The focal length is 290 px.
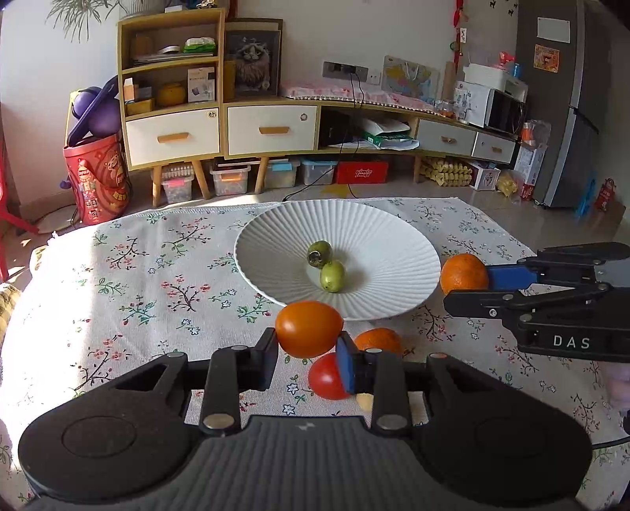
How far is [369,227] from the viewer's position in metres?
0.356

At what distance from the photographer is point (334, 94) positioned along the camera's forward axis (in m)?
1.099

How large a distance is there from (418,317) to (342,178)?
1.181m

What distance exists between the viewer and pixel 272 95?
1.132 metres

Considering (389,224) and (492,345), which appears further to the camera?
(389,224)

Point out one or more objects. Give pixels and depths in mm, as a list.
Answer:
- table [138, 283]: 279 mm
- white plate [394, 283]: 283 mm
- orange tomato [308, 328]: 139 mm
- red tomato [326, 377]: 193 mm

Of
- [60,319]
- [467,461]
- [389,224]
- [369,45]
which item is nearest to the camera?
[467,461]

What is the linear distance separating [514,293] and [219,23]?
114.3 centimetres

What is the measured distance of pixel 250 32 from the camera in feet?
3.100

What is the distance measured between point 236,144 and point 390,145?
70.2 centimetres

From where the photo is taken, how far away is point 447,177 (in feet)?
4.942

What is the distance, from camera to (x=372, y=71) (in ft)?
4.136

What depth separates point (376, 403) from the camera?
68 mm

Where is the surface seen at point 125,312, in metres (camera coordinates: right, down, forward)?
(-0.175, 0.042, 0.244)

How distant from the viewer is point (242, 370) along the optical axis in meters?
0.099

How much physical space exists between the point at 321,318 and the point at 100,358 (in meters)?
0.201

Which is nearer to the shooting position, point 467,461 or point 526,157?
point 467,461

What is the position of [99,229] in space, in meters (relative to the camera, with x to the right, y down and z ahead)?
(-0.280, -0.053, 0.322)
